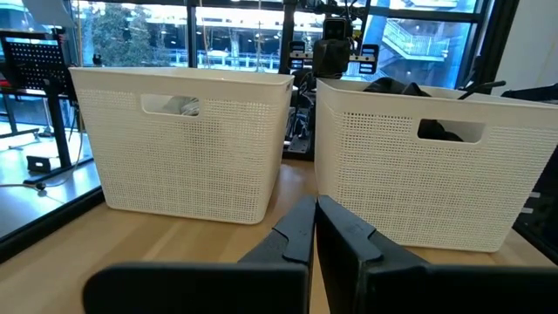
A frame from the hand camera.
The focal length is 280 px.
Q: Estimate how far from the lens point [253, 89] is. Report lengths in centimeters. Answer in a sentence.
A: Looking through the camera, point [253, 89] is about 35.9 cm away.
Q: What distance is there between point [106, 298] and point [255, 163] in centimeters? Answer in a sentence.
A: The distance separating point [106, 298] and point [255, 163] is roughly 36.4 cm.
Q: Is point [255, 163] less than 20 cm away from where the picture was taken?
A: no
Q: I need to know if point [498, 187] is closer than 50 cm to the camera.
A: yes
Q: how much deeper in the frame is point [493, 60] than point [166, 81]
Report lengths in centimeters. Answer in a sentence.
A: Along the depth axis, point [493, 60] lies beyond point [166, 81] by 25.7 cm.
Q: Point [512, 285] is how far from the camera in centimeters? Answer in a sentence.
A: In camera coordinates, point [512, 285] has a depth of 3.4 cm.
